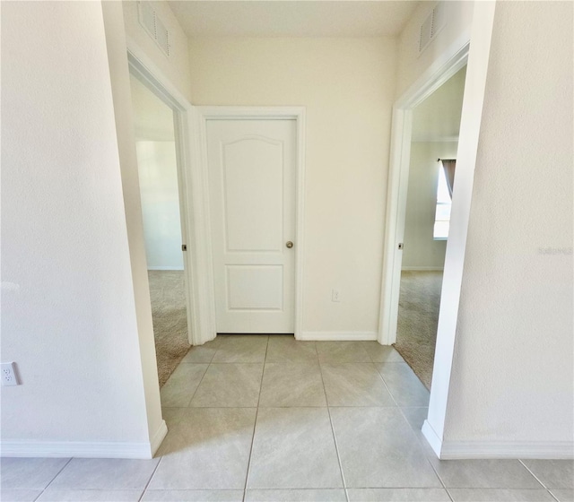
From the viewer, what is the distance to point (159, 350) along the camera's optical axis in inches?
85.9

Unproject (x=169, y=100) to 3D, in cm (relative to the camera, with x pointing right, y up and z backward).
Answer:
(-81, 103, -172)

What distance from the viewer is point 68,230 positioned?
1.04 metres

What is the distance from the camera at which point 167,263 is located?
4887mm

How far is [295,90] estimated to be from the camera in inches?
77.0

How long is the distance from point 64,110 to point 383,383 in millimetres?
2263

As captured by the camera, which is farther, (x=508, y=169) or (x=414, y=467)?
(x=414, y=467)

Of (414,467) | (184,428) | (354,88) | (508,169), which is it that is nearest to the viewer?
(508,169)

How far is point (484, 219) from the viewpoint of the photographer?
3.36 feet

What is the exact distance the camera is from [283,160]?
210cm

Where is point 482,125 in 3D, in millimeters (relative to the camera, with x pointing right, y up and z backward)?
(756, 483, -967)

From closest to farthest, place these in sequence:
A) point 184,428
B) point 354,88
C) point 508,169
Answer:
point 508,169 → point 184,428 → point 354,88

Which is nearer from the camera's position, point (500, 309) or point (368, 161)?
point (500, 309)

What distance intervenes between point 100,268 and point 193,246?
1051 millimetres

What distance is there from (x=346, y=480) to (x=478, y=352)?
2.70 feet

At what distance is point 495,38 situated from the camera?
917 millimetres

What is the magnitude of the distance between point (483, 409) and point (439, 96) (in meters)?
2.90

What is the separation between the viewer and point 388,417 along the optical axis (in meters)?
1.46

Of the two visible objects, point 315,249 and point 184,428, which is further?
point 315,249

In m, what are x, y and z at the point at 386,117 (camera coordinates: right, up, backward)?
(0.78, 1.05, -1.98)

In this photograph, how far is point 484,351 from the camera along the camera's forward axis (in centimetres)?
113

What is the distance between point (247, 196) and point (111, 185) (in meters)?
1.22

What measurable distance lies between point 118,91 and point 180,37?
1.24 metres
